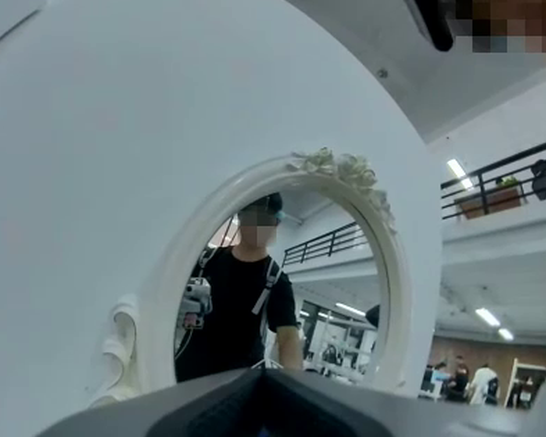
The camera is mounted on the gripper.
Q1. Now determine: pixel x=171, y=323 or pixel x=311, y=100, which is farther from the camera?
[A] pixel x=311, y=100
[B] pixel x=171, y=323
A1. A

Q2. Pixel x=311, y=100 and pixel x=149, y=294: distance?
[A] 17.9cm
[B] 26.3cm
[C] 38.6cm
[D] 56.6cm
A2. D

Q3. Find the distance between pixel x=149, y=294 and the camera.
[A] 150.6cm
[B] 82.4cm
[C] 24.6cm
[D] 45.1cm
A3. C

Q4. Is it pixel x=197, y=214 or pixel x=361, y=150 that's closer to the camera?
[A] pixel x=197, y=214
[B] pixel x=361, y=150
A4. A

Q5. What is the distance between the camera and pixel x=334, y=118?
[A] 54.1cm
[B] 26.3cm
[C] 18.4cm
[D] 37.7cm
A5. A

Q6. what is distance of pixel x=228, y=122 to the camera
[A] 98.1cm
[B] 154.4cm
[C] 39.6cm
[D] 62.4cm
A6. C

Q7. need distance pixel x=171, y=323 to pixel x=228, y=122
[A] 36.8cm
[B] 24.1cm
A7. A

